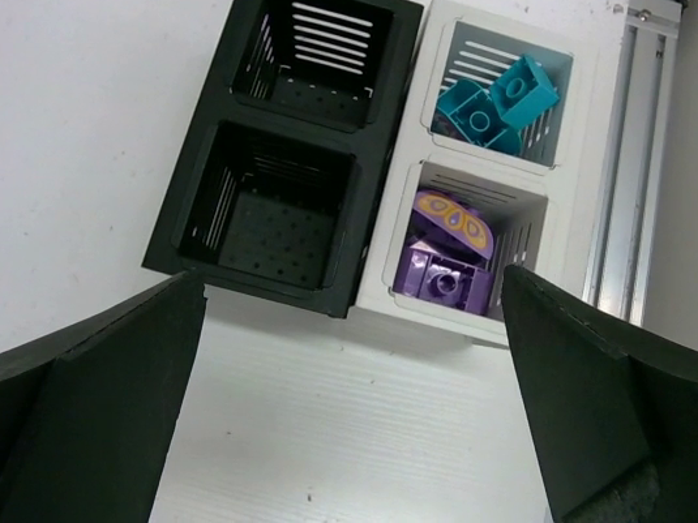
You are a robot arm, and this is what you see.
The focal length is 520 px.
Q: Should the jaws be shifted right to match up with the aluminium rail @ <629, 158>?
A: Yep
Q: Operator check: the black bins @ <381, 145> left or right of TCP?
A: Right
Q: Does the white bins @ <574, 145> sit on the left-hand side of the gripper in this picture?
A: Nope
